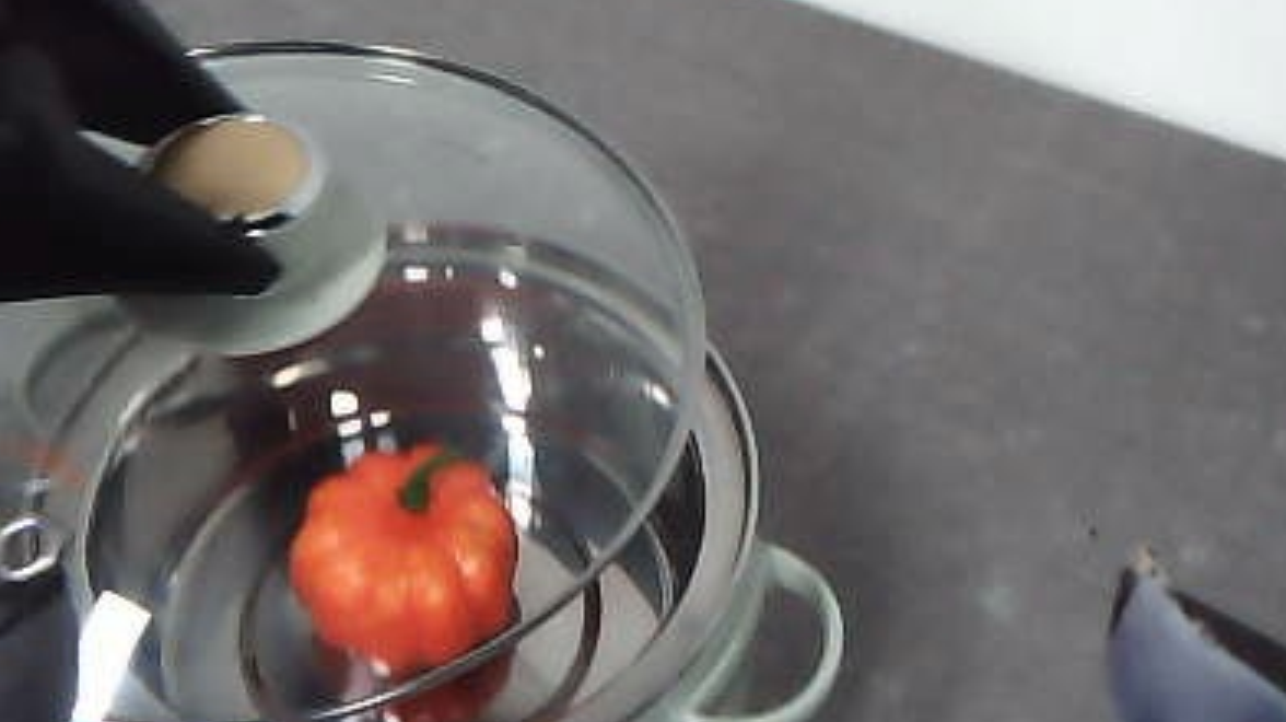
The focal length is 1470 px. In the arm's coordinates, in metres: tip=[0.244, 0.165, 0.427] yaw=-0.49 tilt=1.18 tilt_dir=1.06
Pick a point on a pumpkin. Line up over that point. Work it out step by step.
Pumpkin: at (405, 559)
Where the gripper would land: below the picture
Gap right in the picture ≈ -0.050 m
Gap up in the picture ≈ 0.230 m
Picture right, in the arm's axes = (cos(yaw), sin(yaw)) = (cos(-0.49), sin(-0.49)) = (0.882, -0.471)
Picture up, in the arm's axes = (-sin(yaw), cos(yaw)) = (0.471, 0.882)
Move = gap right · picture right + gap up · picture up = -0.050 · (0.882, -0.471) + 0.230 · (0.471, 0.882) = (0.064, 0.226) m
New position = tip + move = (0.244, 0.165) + (0.064, 0.226) = (0.308, 0.391) m
Distance to move = √(0.064² + 0.226²) = 0.235 m
Already lined up (within 0.02 m)? 0.235 ≥ 0.02, so no
